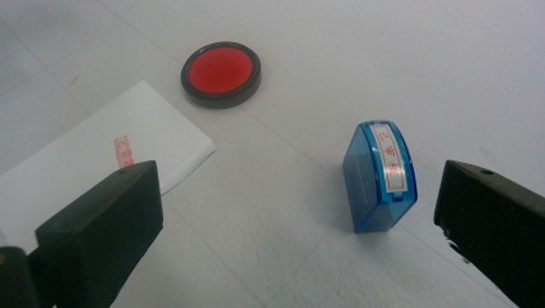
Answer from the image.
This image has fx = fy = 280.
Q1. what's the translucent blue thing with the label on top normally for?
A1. Stamping marks on paper

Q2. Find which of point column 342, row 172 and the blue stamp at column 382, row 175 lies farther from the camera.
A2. point column 342, row 172

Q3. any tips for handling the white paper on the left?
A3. Hold it flat, don't crease it

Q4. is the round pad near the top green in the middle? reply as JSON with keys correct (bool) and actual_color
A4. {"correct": false, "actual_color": "red"}

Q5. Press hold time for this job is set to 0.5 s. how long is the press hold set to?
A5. 0.5 s

